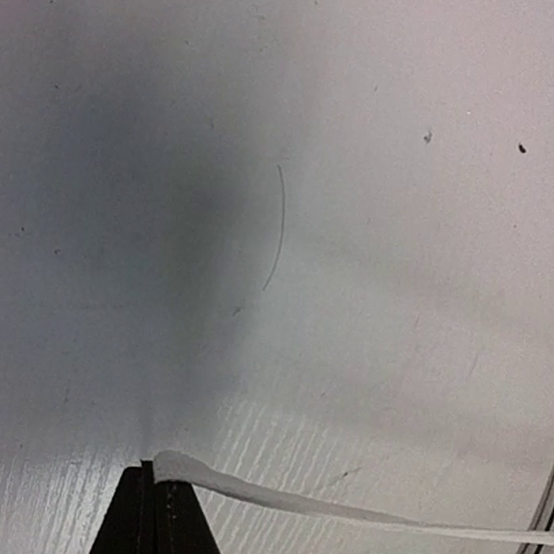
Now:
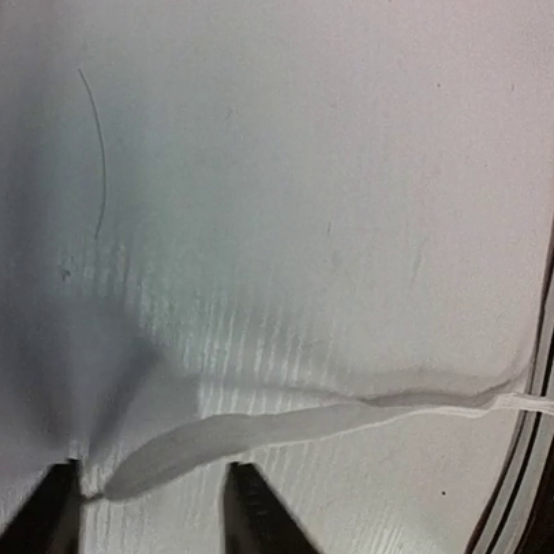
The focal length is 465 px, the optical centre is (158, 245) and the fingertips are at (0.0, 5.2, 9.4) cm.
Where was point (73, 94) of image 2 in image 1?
[270, 182]
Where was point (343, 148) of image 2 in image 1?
[438, 261]
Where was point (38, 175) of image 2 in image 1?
[236, 234]
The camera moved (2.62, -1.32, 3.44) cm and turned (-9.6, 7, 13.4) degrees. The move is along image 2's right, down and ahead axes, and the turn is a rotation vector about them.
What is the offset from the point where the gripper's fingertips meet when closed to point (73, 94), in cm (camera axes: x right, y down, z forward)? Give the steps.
Same point in image 1: (270, 182)
Lens distortion: small
Without the rotation = (270, 182) rotated by (9.6, -7, -13.4) degrees = (188, 84)
Parallax in x = 188 − 73 = 115 px
Pixels from centre = 188 − 158 = 30 px
Depth = (focal length × move right − pixels from centre × move ahead) / parallax = (465 × 2.62 − 30 × 3.44) / 115 = (1218.3 − 103.2) / 115 = 1115.1 / 115 = 9.7 cm
Right of the camera ≈ -1.9 cm
Down from the camera ≈ -3.3 cm
Offset = (right, down, depth) − fingertips = (-1.9, -3.3, 9.7) − (0.0, 5.2, 9.4) = (-1.9, -8.5, 0.3) cm
Would closing now pinch that exact spot? no
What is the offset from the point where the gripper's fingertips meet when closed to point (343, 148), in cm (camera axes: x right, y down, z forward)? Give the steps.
Same point in image 1: (438, 261)
Lens distortion: large, but it has little effect on this depth
Without the rotation = (438, 261) rotated by (9.6, -7, -13.4) degrees = (358, 128)
Parallax in y = 128 − 148 = -20 px
Pixels from centre = 128 − 245 = -117 px
Depth = (focal length × move down − pixels from centre × move ahead) / parallax = (465 × (-1.32) − (-117) × 3.44) / (-20) = (-613.8 − (-402.48)) / (-20) = -211.32 / (-20) = 10.6 cm
Right of the camera ≈ 4.5 cm
Down from the camera ≈ -2.4 cm
Offset = (right, down, depth) − fingertips = (4.5, -2.4, 10.6) − (0.0, 5.2, 9.4) = (4.5, -7.6, 1.2) cm
Would closing now pinch that exact spot? no
